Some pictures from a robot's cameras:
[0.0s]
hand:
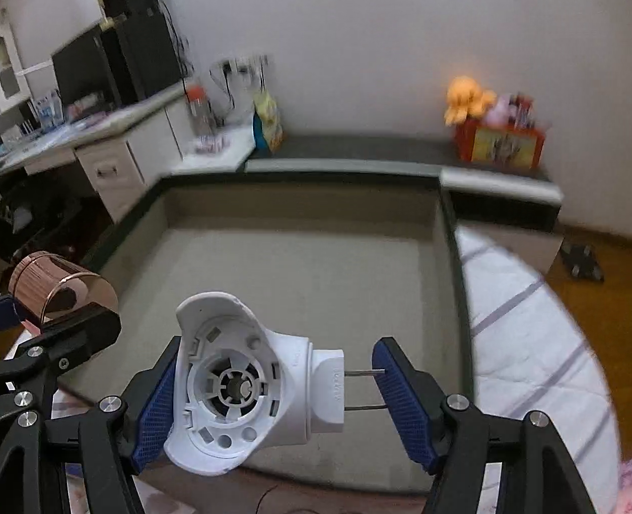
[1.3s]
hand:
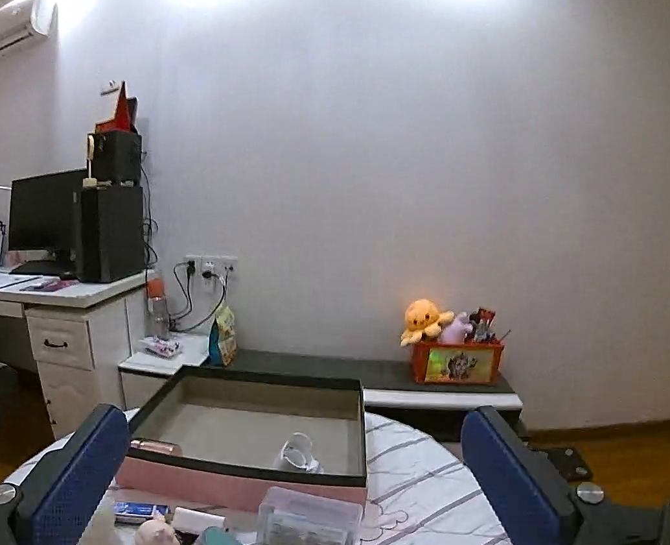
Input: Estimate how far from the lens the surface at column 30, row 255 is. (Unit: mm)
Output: 1545 millimeters
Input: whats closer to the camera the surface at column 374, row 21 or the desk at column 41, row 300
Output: the desk at column 41, row 300
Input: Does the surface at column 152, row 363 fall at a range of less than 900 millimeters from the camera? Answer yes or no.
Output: no
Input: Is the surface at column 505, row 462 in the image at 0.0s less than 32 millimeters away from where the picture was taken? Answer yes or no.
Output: no
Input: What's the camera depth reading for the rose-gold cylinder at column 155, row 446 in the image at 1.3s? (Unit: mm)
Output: 367 millimeters
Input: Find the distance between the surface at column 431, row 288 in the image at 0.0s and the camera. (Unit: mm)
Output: 214 millimeters
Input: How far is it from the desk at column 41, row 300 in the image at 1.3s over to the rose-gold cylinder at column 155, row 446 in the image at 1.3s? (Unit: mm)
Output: 1053 millimeters
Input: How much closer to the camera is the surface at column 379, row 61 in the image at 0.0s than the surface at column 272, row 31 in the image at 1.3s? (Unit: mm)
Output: 442 millimeters
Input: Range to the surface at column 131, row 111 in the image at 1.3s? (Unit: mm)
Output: 1353 millimeters
